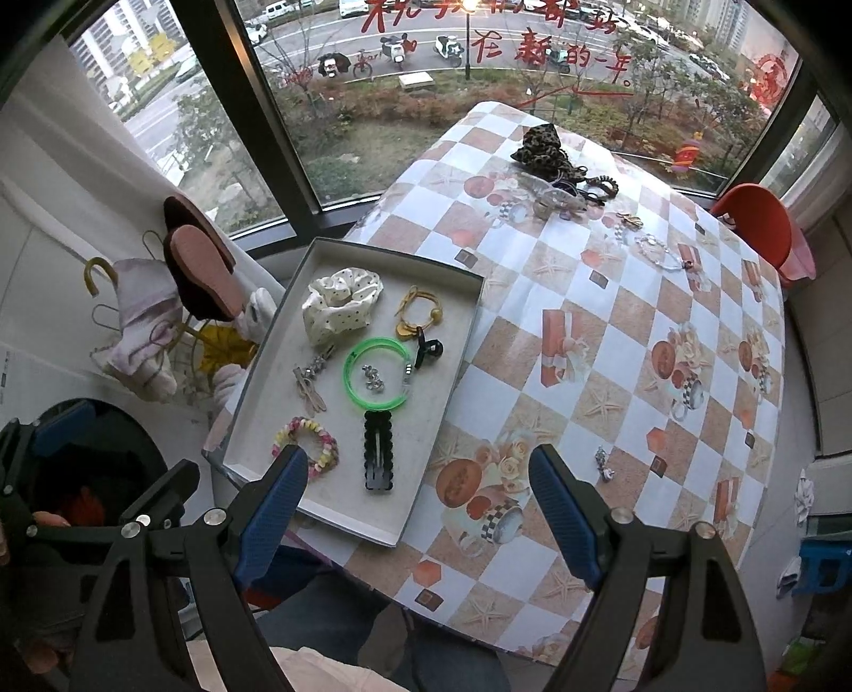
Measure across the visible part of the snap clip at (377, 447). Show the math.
Actual size ≈ 8.4 cm
Opposite edges: (377, 411), (379, 493)
Apparent size = √((379 - 377)² + (493 - 411)²) = 82 px
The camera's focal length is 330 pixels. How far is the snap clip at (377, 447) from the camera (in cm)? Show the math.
Depth = focal length · actual size / apparent size = 330 · 8.4 / 82 = 33.8 cm
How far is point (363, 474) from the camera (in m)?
0.320
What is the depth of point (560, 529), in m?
0.087
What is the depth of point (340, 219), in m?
0.896
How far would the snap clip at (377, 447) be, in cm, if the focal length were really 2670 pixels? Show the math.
Depth = focal length · actual size / apparent size = 2670 · 8.4 / 82 = 273.5 cm
